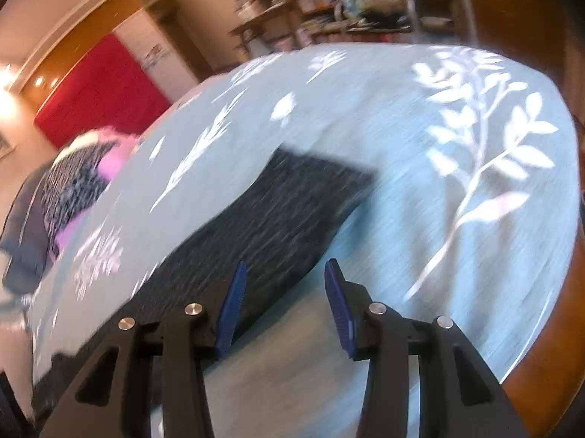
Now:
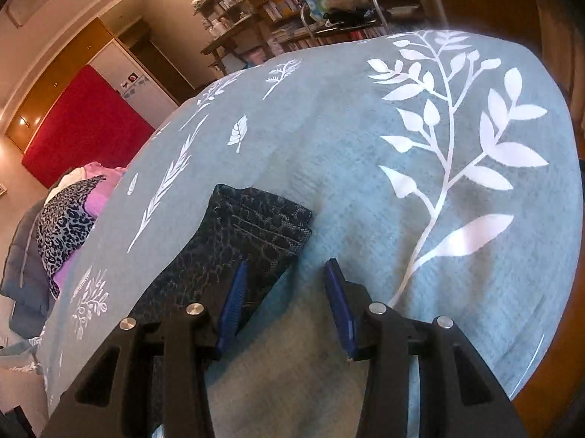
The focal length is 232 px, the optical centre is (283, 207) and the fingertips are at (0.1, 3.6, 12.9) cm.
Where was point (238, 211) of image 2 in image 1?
[290, 177]
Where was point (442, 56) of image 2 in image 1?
[478, 72]
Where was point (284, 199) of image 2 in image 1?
[346, 163]
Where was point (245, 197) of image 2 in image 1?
[303, 162]
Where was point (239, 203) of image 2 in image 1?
[295, 168]
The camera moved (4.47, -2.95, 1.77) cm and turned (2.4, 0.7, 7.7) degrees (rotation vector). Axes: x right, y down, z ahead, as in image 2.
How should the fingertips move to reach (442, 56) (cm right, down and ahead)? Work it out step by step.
Match in image 1: (478, 72)
Lens distortion: too large to triangulate
Depth ~ 14.8 cm
Right of the camera ~ 15.6 cm
Down from the camera ~ -14.8 cm
From the fingertips = (right, down, depth) - fingertips = (15.6, -14.8, 14.8) - (0.1, 3.6, 12.9) = (15.5, -18.4, 1.9) cm
Between the fingers? no
